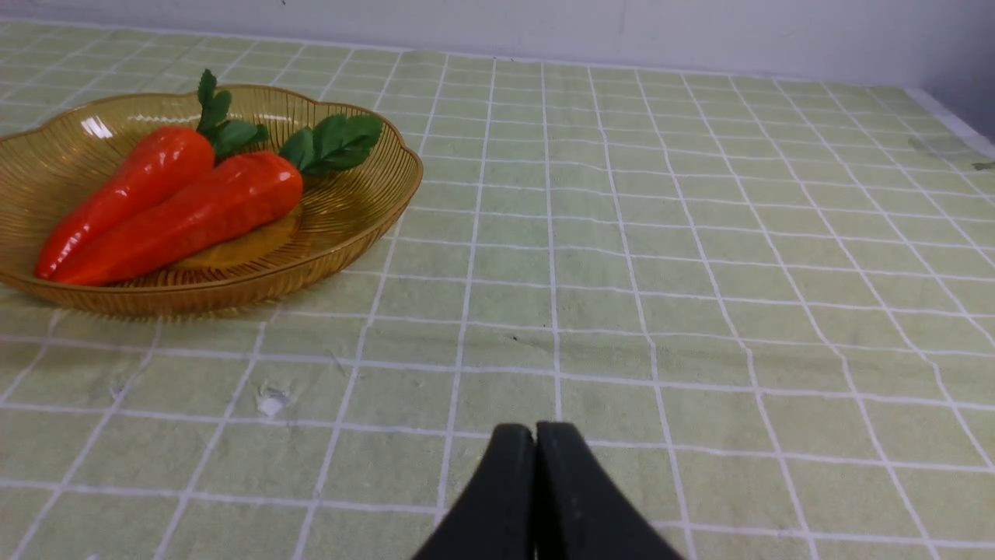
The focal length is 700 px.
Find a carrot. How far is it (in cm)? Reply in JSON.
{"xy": [239, 197], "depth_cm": 39.2}
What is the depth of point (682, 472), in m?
0.30
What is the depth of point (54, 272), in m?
0.35
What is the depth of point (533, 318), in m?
0.37
